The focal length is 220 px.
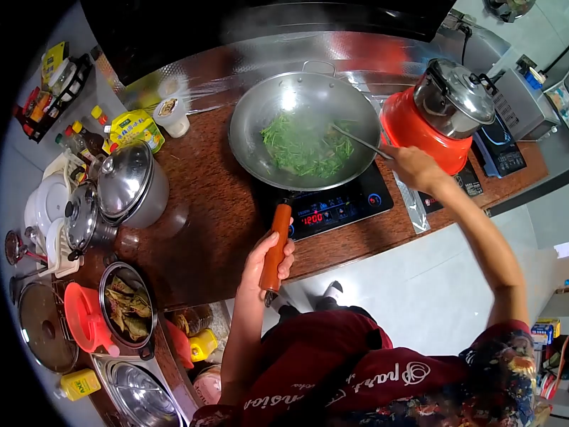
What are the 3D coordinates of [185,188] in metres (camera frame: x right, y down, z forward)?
(-0.286, -0.070, 0.581)

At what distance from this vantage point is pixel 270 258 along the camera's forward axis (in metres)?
0.347

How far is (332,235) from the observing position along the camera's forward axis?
536mm

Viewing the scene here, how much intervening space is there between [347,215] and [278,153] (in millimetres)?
230

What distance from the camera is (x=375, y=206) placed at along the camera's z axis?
0.509 metres

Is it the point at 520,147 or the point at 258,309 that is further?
the point at 520,147

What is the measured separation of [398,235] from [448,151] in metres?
0.348

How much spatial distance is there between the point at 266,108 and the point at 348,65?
1.669 feet

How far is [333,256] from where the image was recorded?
0.520m

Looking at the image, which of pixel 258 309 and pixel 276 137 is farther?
pixel 276 137

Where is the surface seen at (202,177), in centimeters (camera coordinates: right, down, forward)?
(-23.6, -9.9, 58.9)

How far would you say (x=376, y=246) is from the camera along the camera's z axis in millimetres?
523

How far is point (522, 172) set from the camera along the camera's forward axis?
22.47 inches

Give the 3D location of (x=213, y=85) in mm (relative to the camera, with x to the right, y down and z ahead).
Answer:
(-239, -391, 575)

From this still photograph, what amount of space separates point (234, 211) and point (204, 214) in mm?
89

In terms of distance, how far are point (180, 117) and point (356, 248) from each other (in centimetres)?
64.8

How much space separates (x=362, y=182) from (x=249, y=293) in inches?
14.73

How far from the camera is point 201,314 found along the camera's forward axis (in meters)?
0.965

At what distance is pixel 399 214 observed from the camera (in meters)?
0.544

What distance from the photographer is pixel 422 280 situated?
4.098 ft
